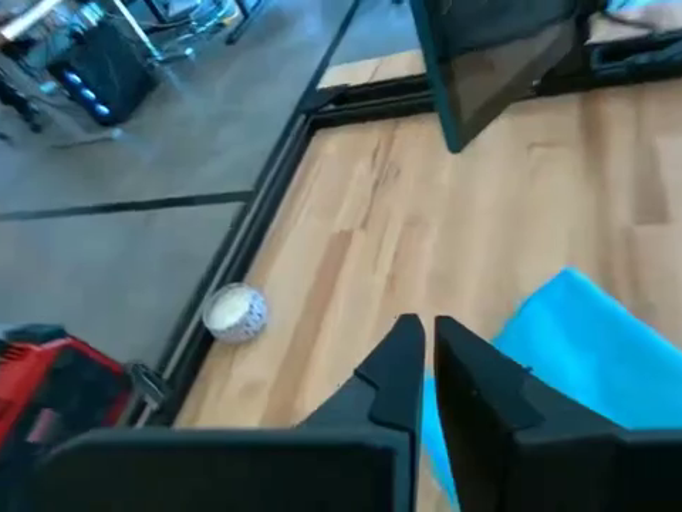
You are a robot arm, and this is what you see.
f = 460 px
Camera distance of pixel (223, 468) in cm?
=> 4 centimetres.
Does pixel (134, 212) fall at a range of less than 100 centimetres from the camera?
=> No.
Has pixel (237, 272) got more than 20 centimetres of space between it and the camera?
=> Yes.
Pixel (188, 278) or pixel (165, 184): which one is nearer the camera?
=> Pixel (188, 278).
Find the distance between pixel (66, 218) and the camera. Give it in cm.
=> 295 centimetres.
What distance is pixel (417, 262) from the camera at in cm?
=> 49 centimetres.
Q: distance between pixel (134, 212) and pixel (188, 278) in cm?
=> 82 centimetres.
